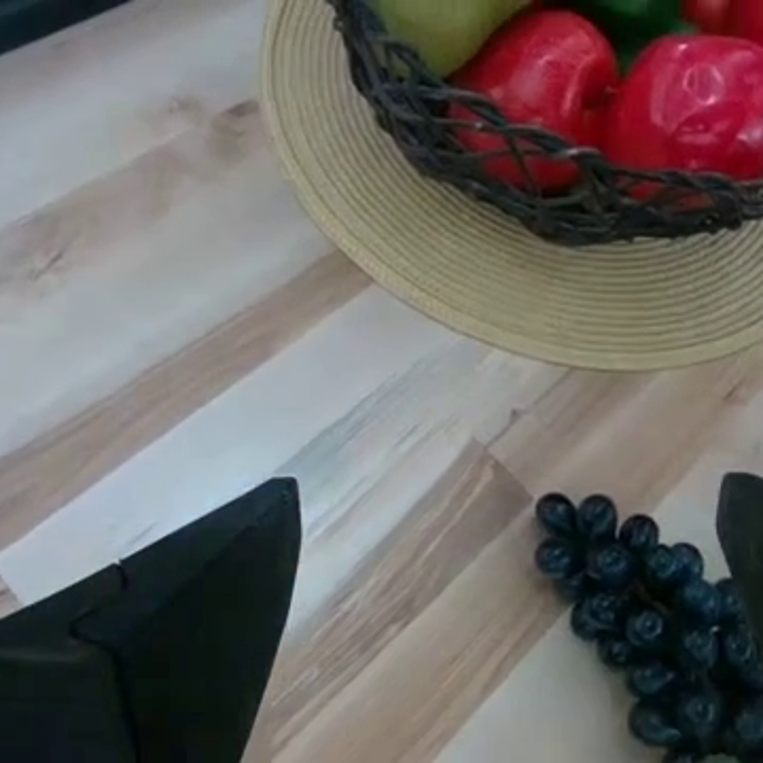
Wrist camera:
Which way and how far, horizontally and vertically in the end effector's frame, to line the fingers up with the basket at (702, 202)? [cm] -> 9.8 cm right and 3.1 cm up
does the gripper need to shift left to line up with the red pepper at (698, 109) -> No
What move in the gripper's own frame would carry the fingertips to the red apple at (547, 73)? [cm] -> 3.4 cm right, 8.4 cm up and 24.1 cm forward
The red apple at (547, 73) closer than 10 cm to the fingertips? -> No
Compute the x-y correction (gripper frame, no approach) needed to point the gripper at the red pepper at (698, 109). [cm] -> 9.6 cm right and 6.8 cm up
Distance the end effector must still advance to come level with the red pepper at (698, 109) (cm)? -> 21.7 cm
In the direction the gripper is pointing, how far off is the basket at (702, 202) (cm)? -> 20.5 cm
